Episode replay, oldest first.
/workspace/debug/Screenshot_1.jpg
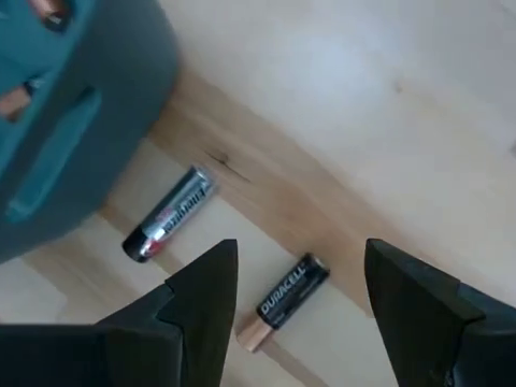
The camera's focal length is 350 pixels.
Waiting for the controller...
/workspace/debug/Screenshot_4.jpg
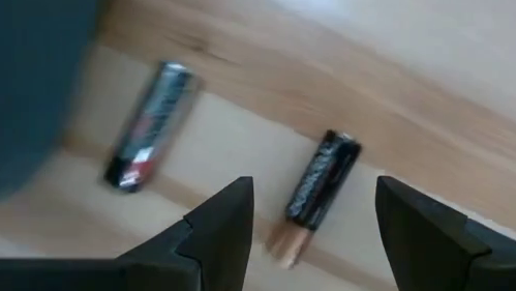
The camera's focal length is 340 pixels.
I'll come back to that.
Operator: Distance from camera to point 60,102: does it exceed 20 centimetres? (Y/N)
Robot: N
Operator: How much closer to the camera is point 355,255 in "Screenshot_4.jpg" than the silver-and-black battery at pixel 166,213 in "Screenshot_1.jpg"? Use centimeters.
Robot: 3.4
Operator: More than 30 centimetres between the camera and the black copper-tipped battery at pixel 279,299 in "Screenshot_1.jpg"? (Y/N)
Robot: N
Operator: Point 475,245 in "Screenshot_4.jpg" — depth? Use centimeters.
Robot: 5.9
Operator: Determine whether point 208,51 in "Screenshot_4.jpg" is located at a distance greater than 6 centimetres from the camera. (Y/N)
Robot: Y
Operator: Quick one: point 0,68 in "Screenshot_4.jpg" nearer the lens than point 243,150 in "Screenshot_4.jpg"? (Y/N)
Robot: Y
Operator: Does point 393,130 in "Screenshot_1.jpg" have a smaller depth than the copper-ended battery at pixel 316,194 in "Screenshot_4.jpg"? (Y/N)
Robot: N
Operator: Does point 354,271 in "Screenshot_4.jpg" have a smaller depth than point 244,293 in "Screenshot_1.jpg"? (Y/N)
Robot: Y
